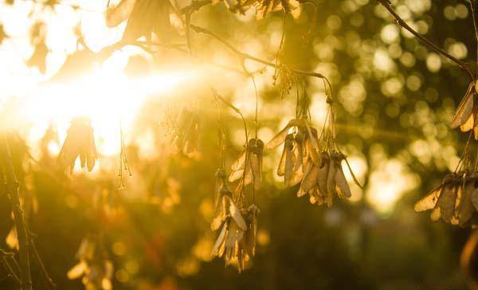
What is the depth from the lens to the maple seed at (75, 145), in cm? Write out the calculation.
Edges: (72, 119), (71, 173)
True span across the line of sight: about 4.2 cm
Span in the image = sqrt((72 - 71)^2 + (173 - 119)^2) = 54 px
Focal length: about 980 px
Depth = focal length * true span / span in the image = 980 * 4.2 / 54 = 76.2 cm
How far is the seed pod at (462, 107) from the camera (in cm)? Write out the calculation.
Edges: (475, 83), (452, 127)
True span across the line of sight: about 3.9 cm
Span in the image = sqrt((475 - 452)^2 + (127 - 83)^2) = 50 px
Depth = focal length * true span / span in the image = 980 * 3.9 / 50 = 76.4 cm
